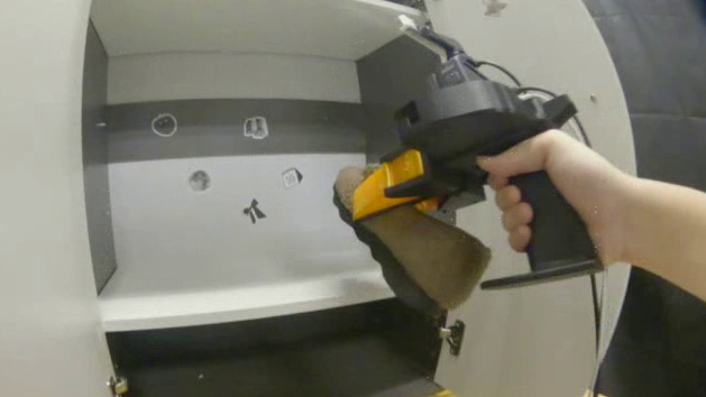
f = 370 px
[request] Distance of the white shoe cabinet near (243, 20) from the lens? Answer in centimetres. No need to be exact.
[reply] 48
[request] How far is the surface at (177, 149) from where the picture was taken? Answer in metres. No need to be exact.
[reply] 0.54
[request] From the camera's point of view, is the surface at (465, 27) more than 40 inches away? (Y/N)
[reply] N
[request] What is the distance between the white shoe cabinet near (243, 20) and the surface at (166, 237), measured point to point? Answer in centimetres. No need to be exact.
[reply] 43
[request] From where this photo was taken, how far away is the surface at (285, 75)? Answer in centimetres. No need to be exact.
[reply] 63
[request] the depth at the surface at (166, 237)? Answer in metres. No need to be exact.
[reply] 0.54
